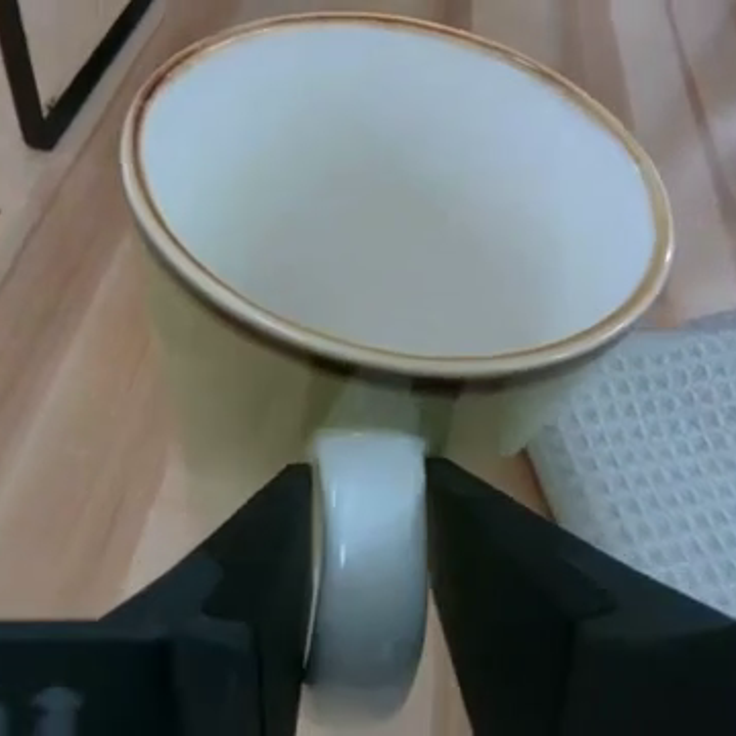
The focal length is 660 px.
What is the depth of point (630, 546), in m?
0.189
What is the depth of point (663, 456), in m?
0.205
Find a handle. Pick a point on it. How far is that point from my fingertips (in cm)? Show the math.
Where the fingertips would meet: at (364, 491), depth ≈ 11.0 cm
Handle: at (371, 604), depth ≈ 8.6 cm
Ahead = object depth − fingertip depth = 8.6 − 11.0 = -2.4 cm
Right of the fingertips ≈ -0.1 cm
Down from the fingertips ≈ 1.1 cm
Distance = √(ahead² + right² + down²) = √((-2.4)² + (-0.1)² + 1.1²) = 2.6 cm
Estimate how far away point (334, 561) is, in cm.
8.8
